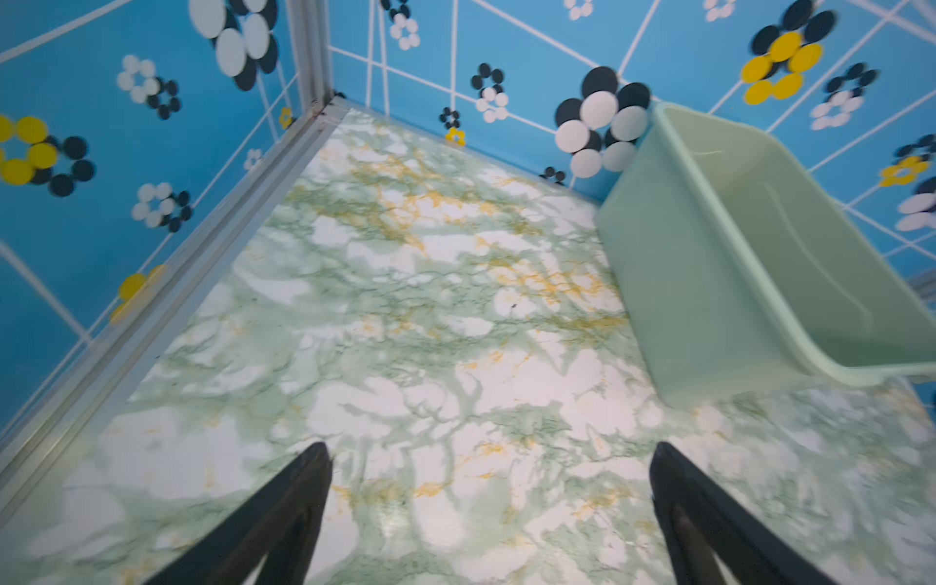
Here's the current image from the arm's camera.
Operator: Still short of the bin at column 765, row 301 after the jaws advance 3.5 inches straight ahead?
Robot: Yes.
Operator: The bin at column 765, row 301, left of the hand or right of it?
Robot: right
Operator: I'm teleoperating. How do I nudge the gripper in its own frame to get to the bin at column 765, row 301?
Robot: Right: 9.3 inches / down: 2.3 inches / forward: 6.8 inches.
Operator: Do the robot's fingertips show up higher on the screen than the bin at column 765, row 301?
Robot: No.
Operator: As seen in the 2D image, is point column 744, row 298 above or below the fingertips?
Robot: Above.
